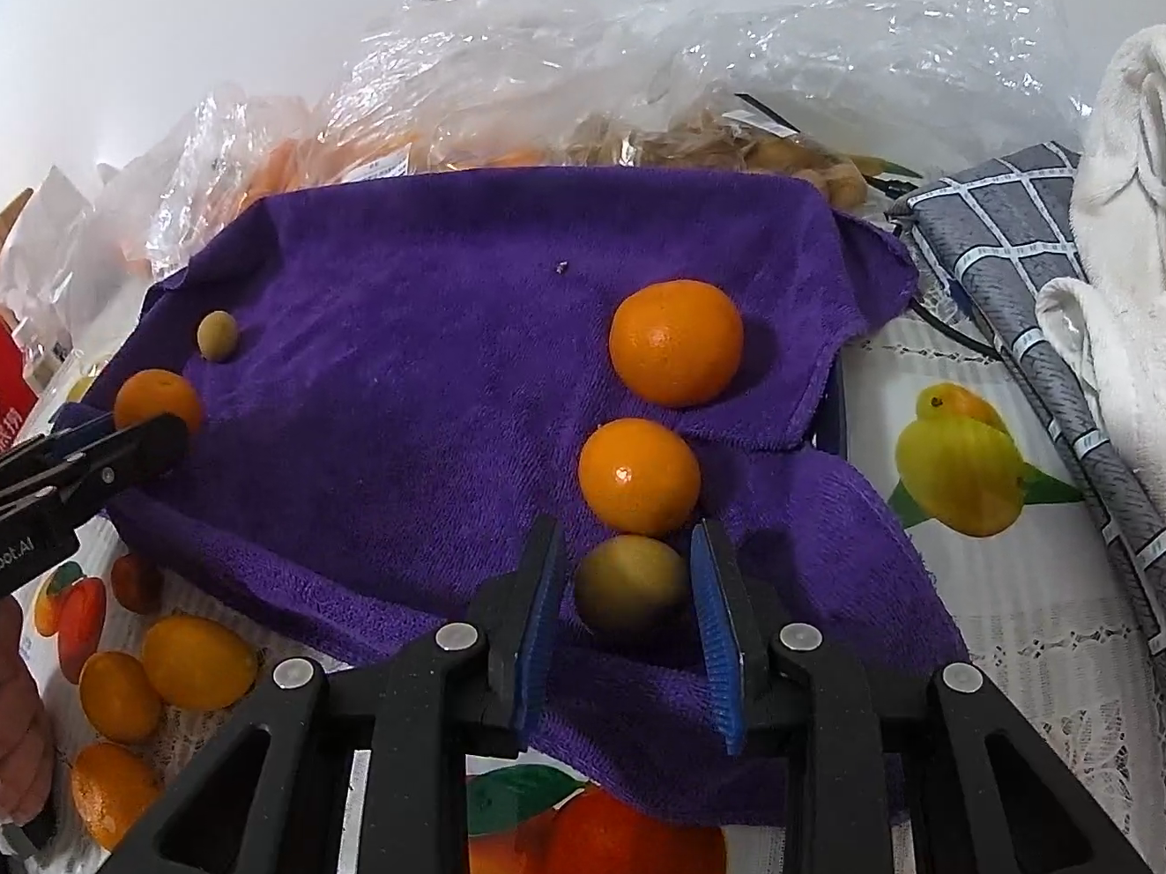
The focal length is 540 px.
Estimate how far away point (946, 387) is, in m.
0.180
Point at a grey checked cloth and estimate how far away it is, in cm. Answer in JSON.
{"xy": [991, 227], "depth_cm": 18.3}
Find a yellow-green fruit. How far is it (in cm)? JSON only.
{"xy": [961, 470], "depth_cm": 15.5}
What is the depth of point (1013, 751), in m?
0.047
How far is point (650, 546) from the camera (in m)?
0.123
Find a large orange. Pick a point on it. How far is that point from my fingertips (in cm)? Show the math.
Where the fingertips would meet: pixel (632, 546), depth ≈ 12.9 cm
Large orange: pixel (678, 335), depth ≈ 15.7 cm
Ahead = object depth - fingertip depth = 15.7 - 12.9 = 2.8 cm
Right of the fingertips ≈ 1.4 cm
Down from the fingertips ≈ -5.4 cm
Distance = √(ahead² + right² + down²) = √(2.8² + 1.4² + (-5.4)²) = 6.2 cm
